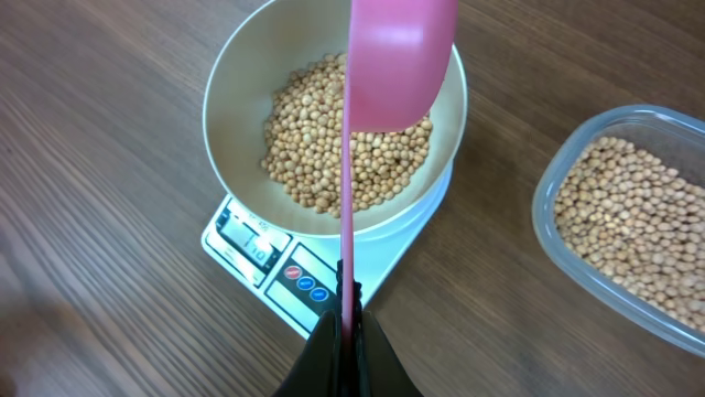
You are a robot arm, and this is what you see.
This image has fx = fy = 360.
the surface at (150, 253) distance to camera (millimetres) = 341
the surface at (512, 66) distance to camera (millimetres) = 306
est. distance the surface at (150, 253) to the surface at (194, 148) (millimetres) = 109
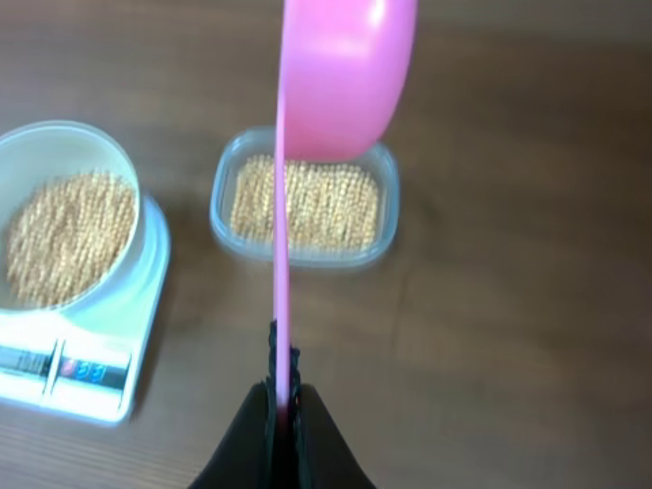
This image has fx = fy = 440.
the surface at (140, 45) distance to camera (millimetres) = 513
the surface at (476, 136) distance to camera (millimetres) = 485
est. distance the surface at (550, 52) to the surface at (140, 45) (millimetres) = 480
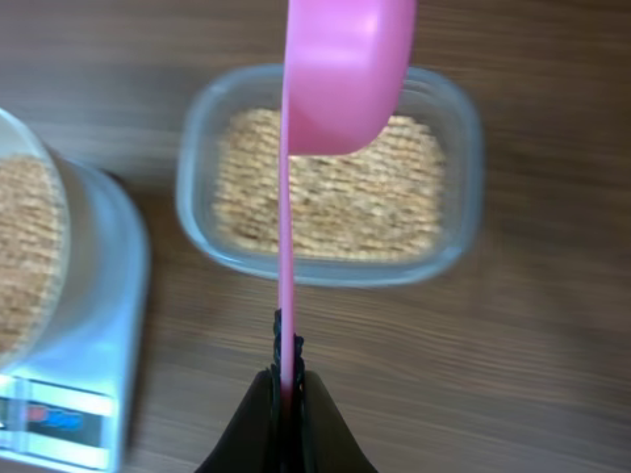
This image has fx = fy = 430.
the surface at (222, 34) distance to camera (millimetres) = 321
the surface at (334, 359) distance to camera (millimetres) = 289
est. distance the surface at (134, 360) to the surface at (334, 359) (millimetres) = 144
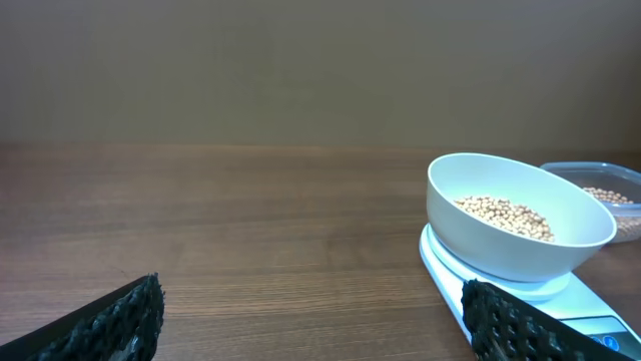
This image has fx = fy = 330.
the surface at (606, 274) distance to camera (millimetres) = 376
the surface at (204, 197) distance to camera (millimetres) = 448
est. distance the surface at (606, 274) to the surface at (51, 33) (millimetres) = 814
